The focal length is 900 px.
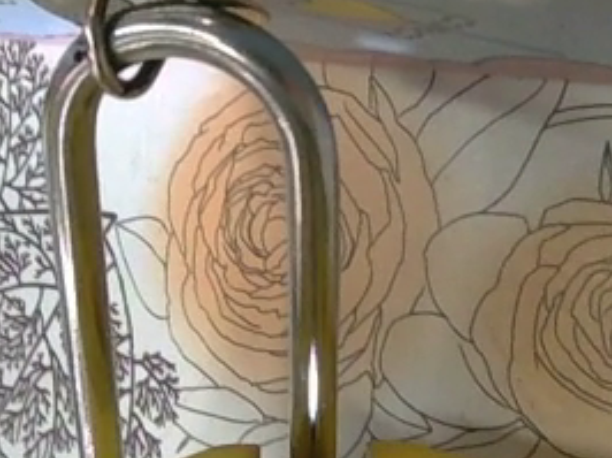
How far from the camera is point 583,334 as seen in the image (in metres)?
0.092

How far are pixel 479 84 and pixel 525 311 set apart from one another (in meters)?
0.025

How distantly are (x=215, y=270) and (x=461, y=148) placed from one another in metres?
0.037

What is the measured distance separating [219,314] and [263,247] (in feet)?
0.036

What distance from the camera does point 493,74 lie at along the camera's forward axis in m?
0.098

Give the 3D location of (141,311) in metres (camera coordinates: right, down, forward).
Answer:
(-0.023, 0.011, 0.126)

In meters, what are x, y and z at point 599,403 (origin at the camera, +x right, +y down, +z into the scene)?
(0.029, 0.017, 0.091)

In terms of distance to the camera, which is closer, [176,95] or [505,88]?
[505,88]

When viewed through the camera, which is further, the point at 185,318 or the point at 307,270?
the point at 185,318

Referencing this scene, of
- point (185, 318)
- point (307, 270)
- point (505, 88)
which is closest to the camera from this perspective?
point (307, 270)

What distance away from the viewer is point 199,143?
0.121 meters

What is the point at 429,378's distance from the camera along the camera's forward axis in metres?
0.101

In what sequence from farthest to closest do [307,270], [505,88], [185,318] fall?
[185,318] → [505,88] → [307,270]

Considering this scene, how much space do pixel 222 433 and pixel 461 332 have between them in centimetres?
3.6

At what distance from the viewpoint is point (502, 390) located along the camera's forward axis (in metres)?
0.097

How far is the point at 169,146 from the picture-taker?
0.124 meters

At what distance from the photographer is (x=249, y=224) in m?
0.116

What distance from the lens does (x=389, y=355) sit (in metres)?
0.104

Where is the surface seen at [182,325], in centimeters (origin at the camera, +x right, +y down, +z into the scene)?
(-1.6, 1.3, 12.1)

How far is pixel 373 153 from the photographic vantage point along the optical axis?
106mm

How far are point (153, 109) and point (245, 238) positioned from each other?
0.024 m

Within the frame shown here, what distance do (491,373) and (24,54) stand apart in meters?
0.090
